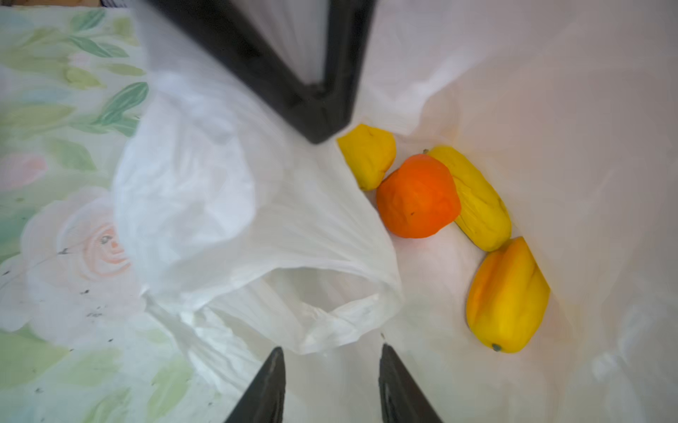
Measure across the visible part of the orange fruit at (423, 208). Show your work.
Physical size ≈ 6.4 cm
Edge pixels: (397, 169), (438, 230)
Apparent size = √((438 - 397)² + (230 - 169)²) = 73 px
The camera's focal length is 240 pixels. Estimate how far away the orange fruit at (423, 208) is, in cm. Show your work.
Depth = focal length × physical size / apparent size = 240 × 6.4 / 73 = 21.0 cm
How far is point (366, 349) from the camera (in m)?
0.197
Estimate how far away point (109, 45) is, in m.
0.264
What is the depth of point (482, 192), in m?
0.254
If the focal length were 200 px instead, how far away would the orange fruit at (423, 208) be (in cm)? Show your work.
Depth = focal length × physical size / apparent size = 200 × 6.4 / 73 = 17.5 cm
